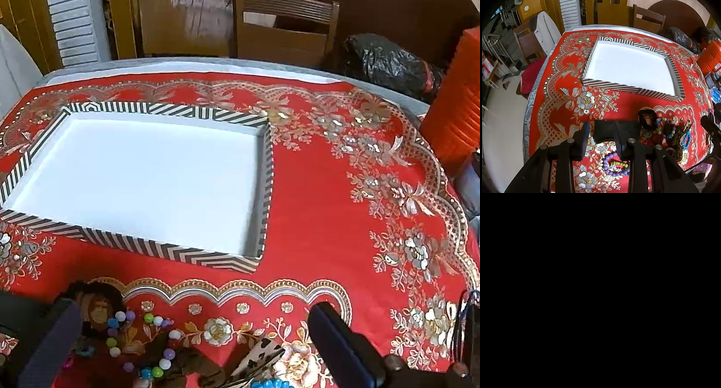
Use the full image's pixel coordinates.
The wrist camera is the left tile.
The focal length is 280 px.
pixel <406, 89> range from camera (cm):
76.3
nearer of pixel <207, 239> and the striped tray seen at <134, 243>:
striped tray seen at <134, 243>
camera depth of pixel <155, 82> (cm):
51.3
larger camera distance pixel <29, 289> or pixel <332, 187>:
pixel <332, 187>
